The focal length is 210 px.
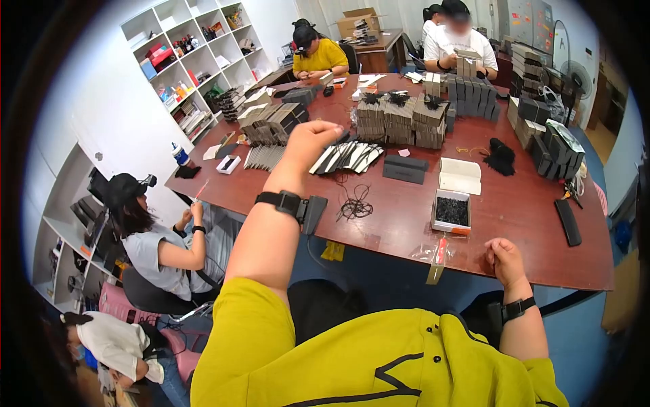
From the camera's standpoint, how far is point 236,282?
0.270 metres

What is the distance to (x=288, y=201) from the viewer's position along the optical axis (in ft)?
1.102

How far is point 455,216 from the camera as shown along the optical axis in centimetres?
48.3

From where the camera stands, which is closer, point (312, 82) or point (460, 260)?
point (460, 260)

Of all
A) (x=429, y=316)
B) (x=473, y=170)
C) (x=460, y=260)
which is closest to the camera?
(x=429, y=316)

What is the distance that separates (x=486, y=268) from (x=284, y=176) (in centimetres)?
49.0

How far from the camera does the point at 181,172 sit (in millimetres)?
1046

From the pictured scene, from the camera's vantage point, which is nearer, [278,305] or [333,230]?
[278,305]

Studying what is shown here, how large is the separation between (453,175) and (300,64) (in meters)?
1.692

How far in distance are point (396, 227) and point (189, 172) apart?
119.0 cm

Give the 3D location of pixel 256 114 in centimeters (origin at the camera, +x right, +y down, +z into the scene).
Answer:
(-38.2, -45.7, 85.8)

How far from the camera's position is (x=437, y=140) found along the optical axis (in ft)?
1.995

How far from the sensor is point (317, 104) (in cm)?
108.2

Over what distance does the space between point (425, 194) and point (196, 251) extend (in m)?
0.849

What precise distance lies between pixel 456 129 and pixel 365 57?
1.588m

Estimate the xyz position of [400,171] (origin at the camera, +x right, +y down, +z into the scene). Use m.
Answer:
(0.194, -0.123, 0.606)

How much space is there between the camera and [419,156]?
637 mm

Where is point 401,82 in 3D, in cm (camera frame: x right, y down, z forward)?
(38.6, -77.1, 102.6)

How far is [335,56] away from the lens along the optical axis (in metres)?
1.339

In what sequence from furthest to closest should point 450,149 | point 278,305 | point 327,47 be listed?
point 327,47 > point 450,149 > point 278,305

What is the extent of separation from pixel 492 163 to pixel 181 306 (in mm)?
1529

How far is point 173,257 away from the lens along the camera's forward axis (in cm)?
59.7
